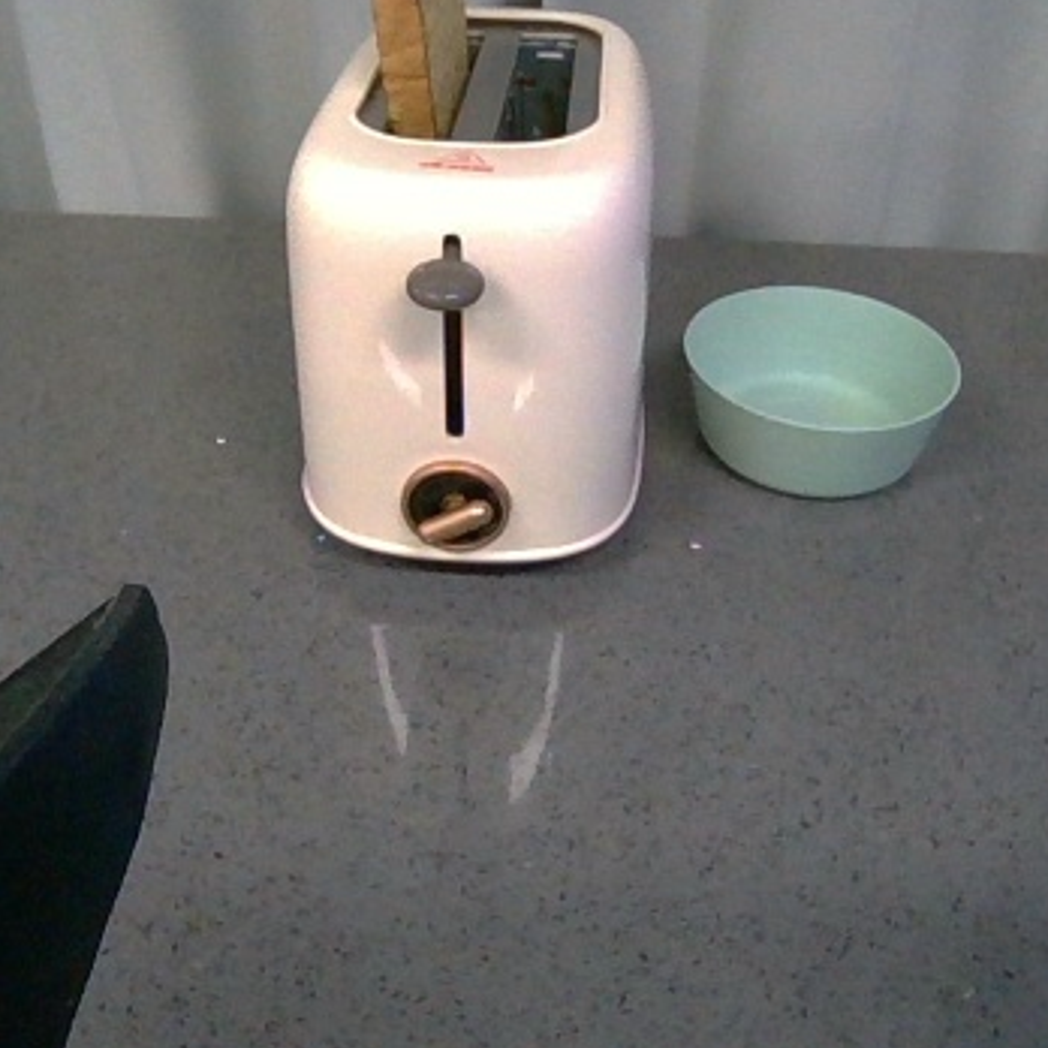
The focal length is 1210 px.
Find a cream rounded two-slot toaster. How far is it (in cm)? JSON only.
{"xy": [471, 263], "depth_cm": 37.9}
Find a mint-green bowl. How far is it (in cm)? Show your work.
Pixel: (823, 389)
Edges: (694, 391), (956, 391)
Apparent span = 956 - 694 = 262 px
Real span ≈ 11.3 cm
Distance = focal length × real span / apparent span = 1210 × 11.3 / 262 = 52.2 cm
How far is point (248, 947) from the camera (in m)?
0.333
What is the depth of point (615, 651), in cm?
43.5
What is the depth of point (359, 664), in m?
0.425
